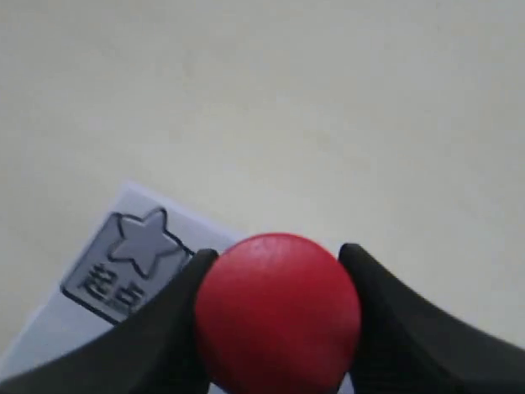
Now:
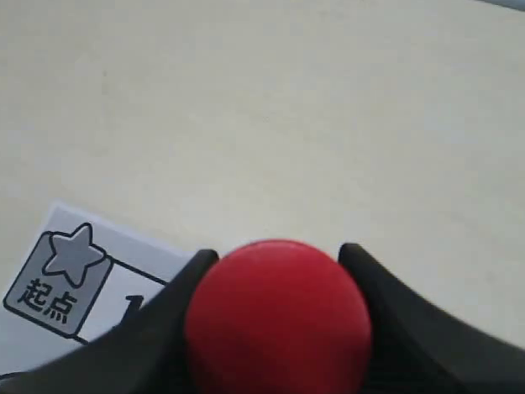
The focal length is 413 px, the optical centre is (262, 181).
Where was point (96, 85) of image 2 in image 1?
[177, 55]
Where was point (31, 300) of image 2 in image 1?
[92, 287]
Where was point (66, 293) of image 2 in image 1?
[133, 284]
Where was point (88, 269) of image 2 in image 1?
[160, 259]
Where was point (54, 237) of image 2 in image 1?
[123, 220]
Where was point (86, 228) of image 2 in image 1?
[161, 214]
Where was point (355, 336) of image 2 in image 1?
on the gripper
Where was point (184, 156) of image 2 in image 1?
[272, 145]
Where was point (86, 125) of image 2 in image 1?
[164, 99]
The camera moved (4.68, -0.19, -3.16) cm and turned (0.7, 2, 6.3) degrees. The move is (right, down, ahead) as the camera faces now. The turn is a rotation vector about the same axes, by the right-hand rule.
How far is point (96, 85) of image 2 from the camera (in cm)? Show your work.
Same point in image 1: (177, 55)
Lens distortion: small
Without the rotation = (177, 55) rotated by (-0.7, -2, -6.3) degrees = (149, 70)
Parallax in x = 149 - 96 = 53 px
Pixels from centre = 149 - 262 = -113 px
Depth = (focal length · move right - pixels from centre · move ahead) / parallax = (413 · 4.68 - (-113) · (-3.16)) / 53 = (1932.84 - 357.08) / 53 = 1575.76 / 53 = 29.7 cm
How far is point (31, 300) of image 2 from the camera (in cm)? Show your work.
Same point in image 1: (92, 287)
Lens distortion: small
Without the rotation = (92, 287) rotated by (-0.7, -2, -6.3) degrees = (88, 313)
Parallax in x = 88 - 31 = 57 px
Pixels from centre = 88 - 262 = -174 px
Depth = (focal length · move right - pixels from centre · move ahead) / parallax = (413 · 4.68 - (-174) · (-3.16)) / 57 = (1932.84 - 549.84) / 57 = 1383 / 57 = 24.3 cm
